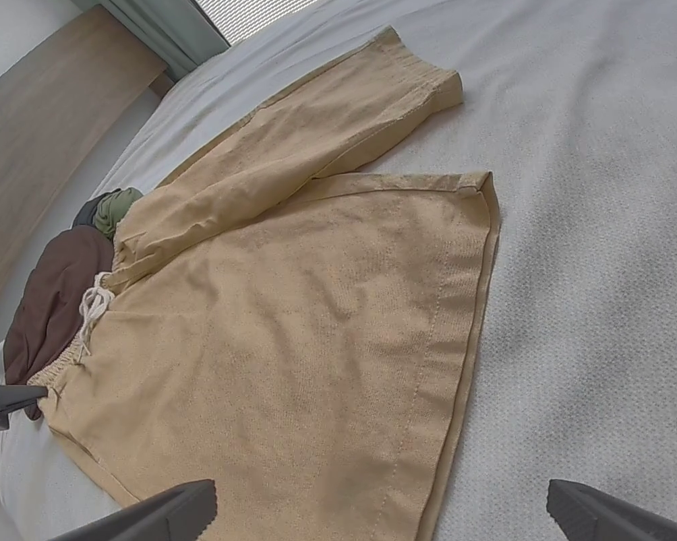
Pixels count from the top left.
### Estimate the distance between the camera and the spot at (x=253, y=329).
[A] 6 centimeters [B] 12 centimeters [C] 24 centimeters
C

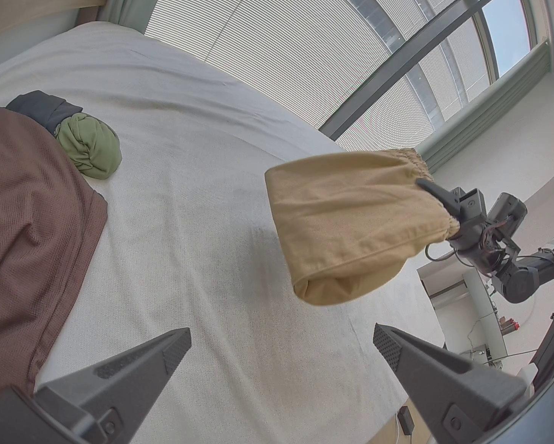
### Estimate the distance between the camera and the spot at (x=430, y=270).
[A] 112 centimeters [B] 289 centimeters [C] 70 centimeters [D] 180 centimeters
D

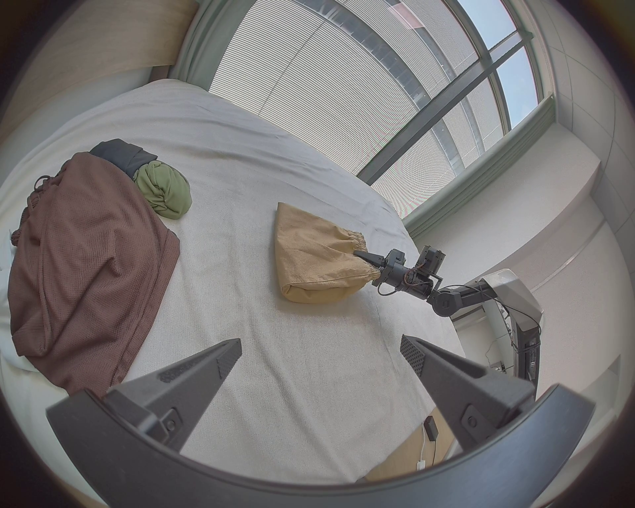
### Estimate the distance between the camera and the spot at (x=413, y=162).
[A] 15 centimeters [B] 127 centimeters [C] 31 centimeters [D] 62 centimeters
B

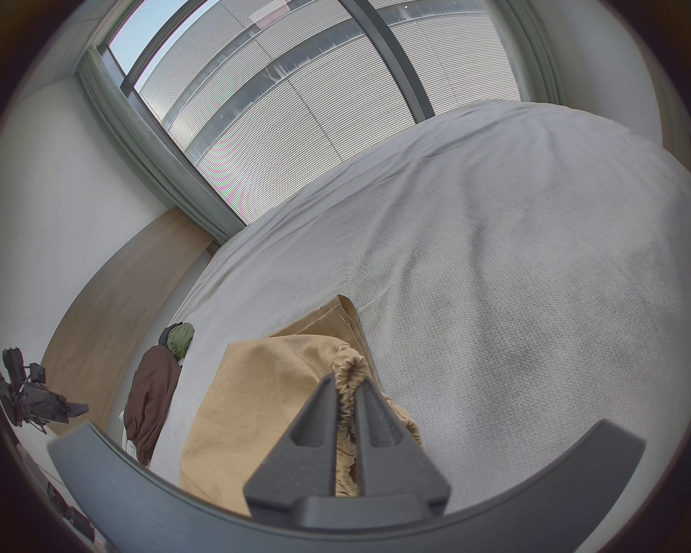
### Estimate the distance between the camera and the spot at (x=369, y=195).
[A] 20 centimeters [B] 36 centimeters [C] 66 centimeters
B

